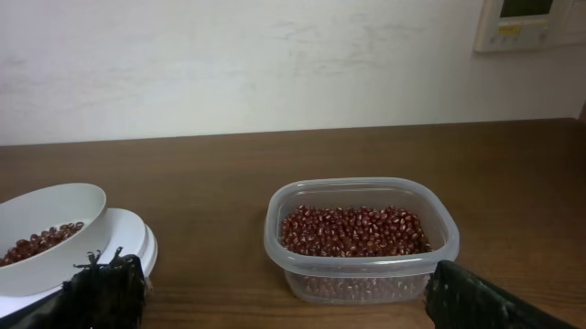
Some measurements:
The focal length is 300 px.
What's the camera depth reading for pixel (114,302)? Roughly is fine. 8cm.
If you stretched a string from pixel (502,310) straight to pixel (114,302), how long would it be? Roughly is fine. 9cm.
How far is pixel (349,115) from me, looking through this camera? Roughly is fine. 61cm.
